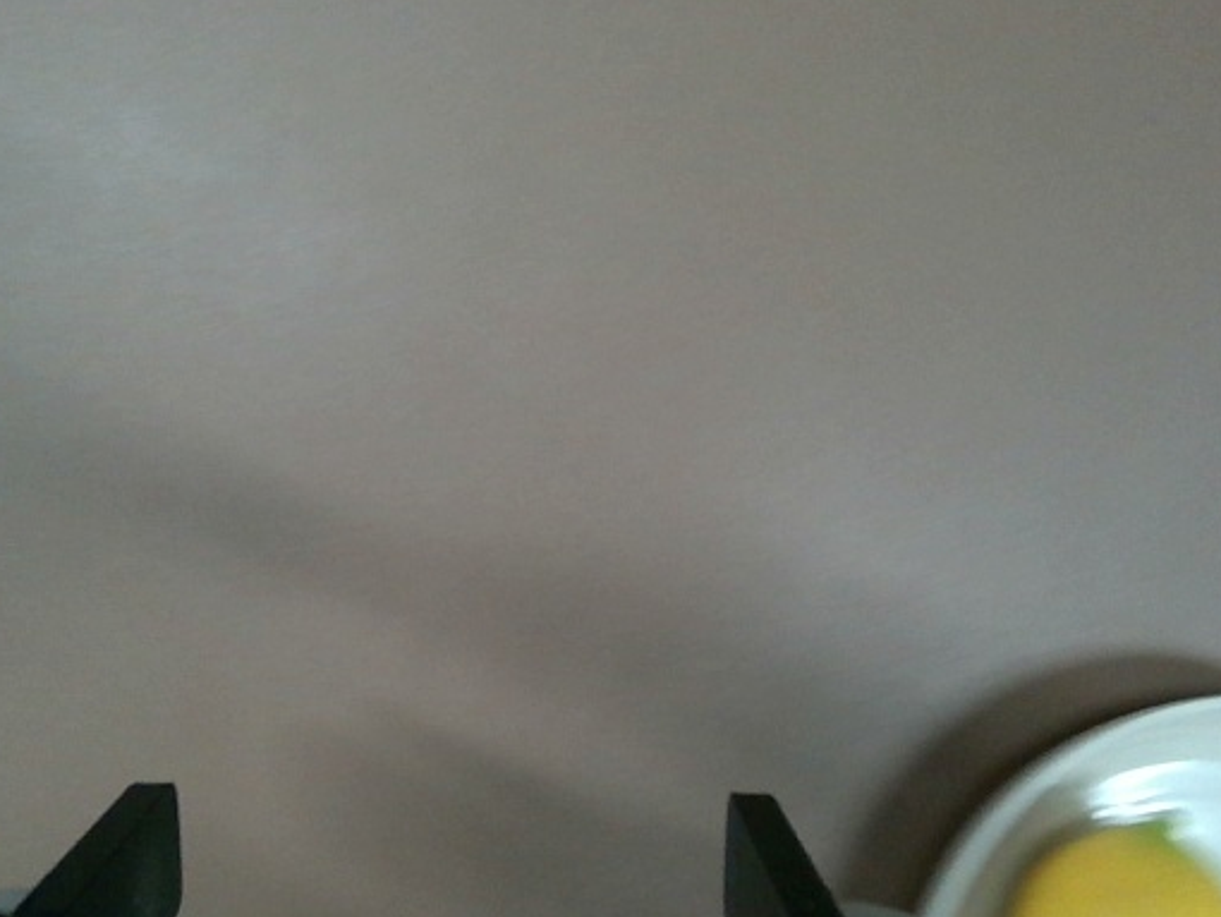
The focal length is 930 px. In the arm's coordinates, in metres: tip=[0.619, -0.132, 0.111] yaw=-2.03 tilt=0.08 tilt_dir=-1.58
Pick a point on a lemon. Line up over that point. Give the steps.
Lemon: at (1119, 896)
Spot straight below the gripper: (452, 674)
Gap right in the image ≈ 0.190 m
Gap up in the image ≈ -0.066 m
Image right, in the arm's axes = (cos(yaw), sin(yaw)) = (cos(-2.03), sin(-2.03)) = (-0.443, -0.896)
Image up, in the arm's axes = (-sin(yaw), cos(yaw)) = (0.896, -0.443)
Move = gap right · image right + gap up · image up = 0.190 · (-0.443, -0.896) + (-0.066) · (0.896, -0.443) = (-0.143, -0.141) m
New position = tip + move = (0.619, -0.132) + (-0.143, -0.141) = (0.476, -0.273) m
Distance to move = √((-0.143)² + (-0.141)²) = 0.201 m
Lined up before moving (within 0.02 m)? 0.201 ≥ 0.02, so no
